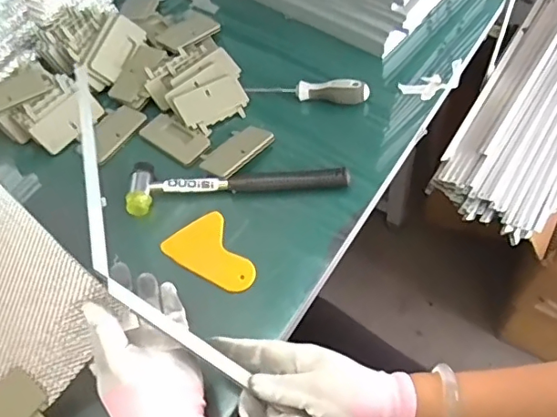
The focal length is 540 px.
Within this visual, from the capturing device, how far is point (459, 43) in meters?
0.844

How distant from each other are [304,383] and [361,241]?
964 mm

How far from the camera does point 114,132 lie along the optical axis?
2.195 feet

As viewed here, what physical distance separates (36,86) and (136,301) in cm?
33.9

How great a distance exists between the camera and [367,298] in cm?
131.8

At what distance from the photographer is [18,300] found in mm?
492

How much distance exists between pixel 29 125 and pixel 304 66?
1.298ft

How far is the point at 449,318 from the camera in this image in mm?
1266

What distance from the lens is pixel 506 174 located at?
775 millimetres

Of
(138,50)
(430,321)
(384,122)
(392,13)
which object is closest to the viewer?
(392,13)

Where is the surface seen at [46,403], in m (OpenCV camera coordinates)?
(-0.192, 0.162, 0.459)

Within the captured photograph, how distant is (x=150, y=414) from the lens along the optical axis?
414 millimetres

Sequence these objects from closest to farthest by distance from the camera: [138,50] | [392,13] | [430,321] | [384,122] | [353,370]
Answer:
[353,370] < [392,13] < [138,50] < [384,122] < [430,321]

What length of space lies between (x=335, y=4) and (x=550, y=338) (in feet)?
2.694

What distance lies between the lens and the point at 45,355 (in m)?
0.472

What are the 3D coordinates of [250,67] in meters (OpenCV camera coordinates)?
(-0.047, -0.239, 0.921)

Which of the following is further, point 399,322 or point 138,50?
point 399,322

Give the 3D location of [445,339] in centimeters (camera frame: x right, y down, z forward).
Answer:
(38.9, 30.5, 124.5)

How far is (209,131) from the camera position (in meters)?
0.659

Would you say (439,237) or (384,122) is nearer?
(384,122)

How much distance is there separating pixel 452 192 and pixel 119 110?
47.6 cm

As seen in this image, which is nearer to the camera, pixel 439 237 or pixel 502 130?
pixel 502 130

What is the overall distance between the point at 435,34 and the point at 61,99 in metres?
0.519
